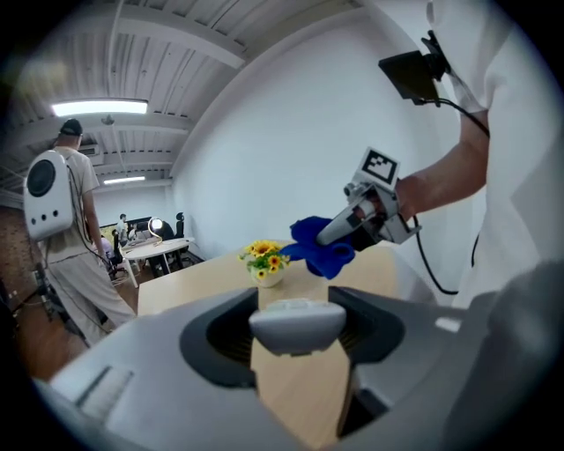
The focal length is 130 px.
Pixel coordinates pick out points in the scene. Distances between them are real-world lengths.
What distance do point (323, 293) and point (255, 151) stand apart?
1.199 meters

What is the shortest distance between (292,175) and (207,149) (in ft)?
5.064

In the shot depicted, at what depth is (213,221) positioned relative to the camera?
1.836 metres

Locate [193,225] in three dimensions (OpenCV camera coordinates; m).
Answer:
(-1.944, 0.029, 2.504)

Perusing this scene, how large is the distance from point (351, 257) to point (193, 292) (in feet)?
1.889

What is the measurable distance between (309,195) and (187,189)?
2.759m

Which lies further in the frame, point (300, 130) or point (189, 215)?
point (189, 215)

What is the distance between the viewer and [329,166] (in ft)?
2.506

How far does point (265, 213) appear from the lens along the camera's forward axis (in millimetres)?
1164

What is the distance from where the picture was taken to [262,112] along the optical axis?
3.156 feet

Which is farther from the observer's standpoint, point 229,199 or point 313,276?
point 229,199

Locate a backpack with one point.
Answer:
[46, 195]

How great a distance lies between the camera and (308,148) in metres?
0.812

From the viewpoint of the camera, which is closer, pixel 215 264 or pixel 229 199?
pixel 215 264

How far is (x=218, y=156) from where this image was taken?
1466 millimetres

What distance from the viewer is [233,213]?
1.478 m

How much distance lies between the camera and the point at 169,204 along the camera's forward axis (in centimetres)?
358.6

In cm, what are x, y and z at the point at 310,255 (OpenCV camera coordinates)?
(3.8, 4.6, 19.1)
